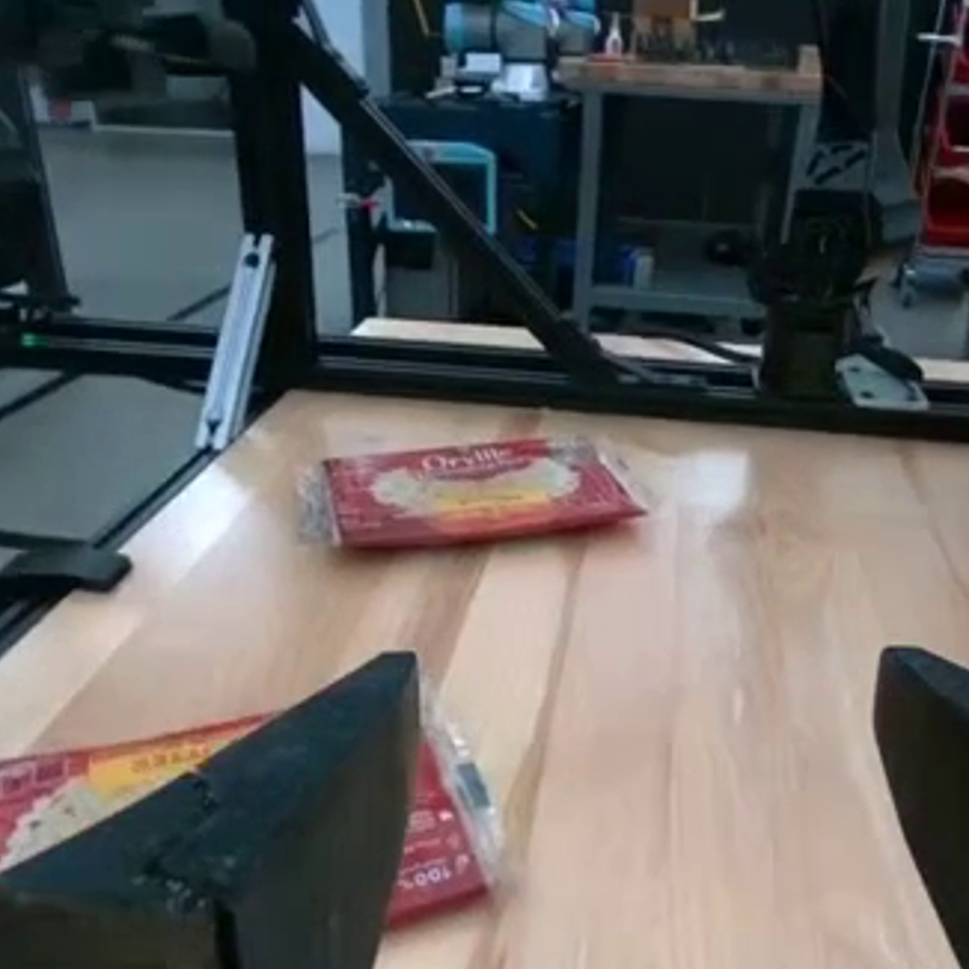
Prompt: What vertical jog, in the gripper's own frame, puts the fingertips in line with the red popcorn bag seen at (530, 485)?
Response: Down 10.7 cm.

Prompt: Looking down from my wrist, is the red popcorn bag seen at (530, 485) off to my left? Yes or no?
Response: Yes.

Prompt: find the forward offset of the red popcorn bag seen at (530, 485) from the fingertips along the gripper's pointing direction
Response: 39.1 cm.

